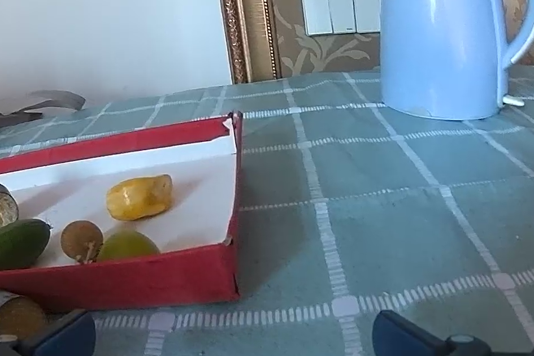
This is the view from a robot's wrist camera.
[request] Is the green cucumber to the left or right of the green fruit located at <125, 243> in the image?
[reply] left
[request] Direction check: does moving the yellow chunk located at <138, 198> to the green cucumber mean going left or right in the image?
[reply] left
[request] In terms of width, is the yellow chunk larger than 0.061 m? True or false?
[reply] false
